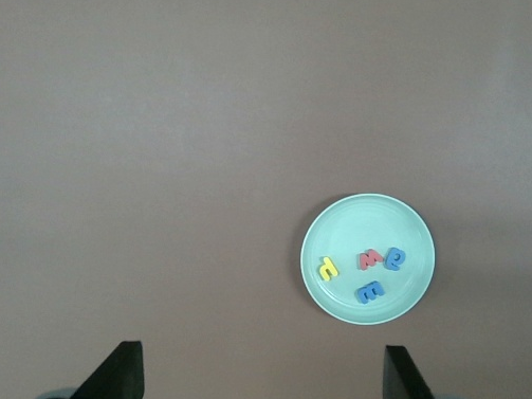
Please work out how wide the pale mint-green round plate is. In centimeters, please.

19.8 cm

If I'm looking through this camera, how far away is the pale mint-green round plate, in centimeters?

62.3 cm

